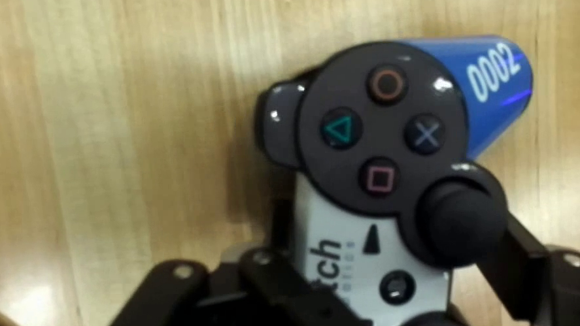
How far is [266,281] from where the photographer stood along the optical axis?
10.9 cm

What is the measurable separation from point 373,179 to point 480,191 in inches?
1.13

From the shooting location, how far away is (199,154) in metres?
0.171

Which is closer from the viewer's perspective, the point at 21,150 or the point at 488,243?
the point at 488,243

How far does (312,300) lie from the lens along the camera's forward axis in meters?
0.095

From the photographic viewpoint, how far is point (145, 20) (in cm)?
16.3

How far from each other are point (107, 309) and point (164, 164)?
5.7cm

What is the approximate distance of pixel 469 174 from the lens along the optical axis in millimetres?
130

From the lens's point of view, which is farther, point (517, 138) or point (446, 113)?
point (517, 138)

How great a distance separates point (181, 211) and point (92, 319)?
0.050 meters

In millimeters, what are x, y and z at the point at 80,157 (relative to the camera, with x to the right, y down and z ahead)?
(-71, -2, 165)

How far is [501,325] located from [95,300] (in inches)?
6.35

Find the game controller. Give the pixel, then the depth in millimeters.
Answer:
(380,135), 130 millimeters

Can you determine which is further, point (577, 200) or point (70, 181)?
point (577, 200)

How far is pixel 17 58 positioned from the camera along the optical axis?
0.520 feet

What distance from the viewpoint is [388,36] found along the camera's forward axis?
0.175 meters

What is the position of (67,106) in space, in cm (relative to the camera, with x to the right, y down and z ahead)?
(-7.4, -1.9, 16.2)

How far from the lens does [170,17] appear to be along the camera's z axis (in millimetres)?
164
